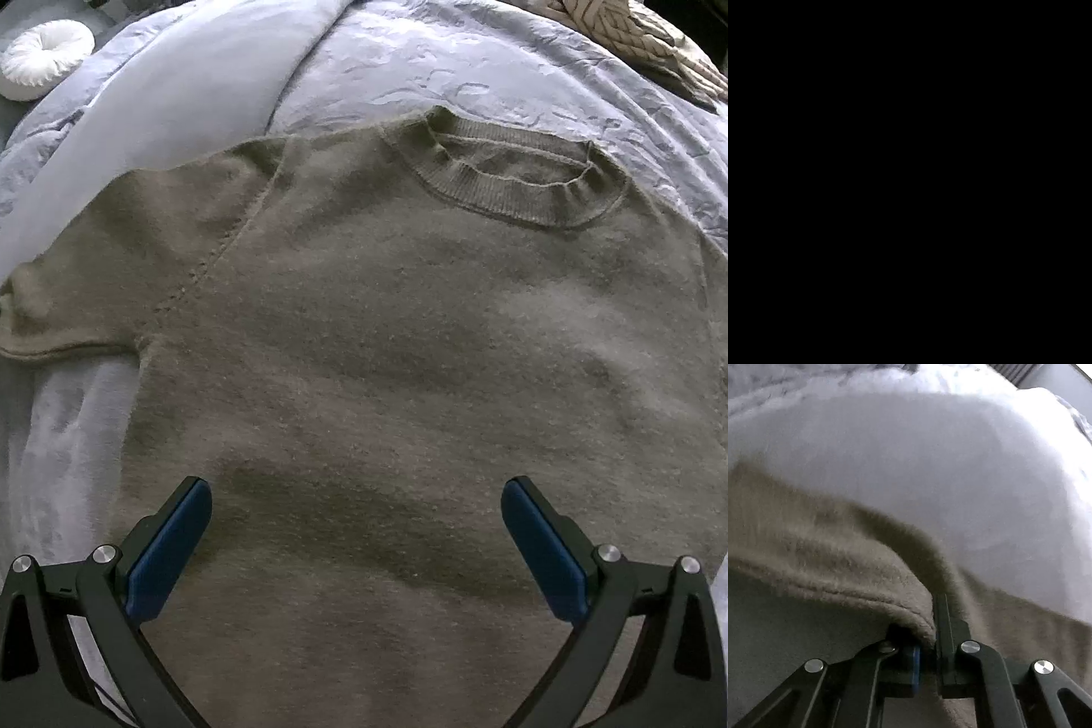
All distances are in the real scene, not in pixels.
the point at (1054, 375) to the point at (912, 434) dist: 162.1 cm.
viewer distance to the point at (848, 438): 21.0 cm.
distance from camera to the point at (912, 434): 25.2 cm.
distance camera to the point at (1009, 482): 28.3 cm.
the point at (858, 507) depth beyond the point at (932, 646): 8.0 cm.
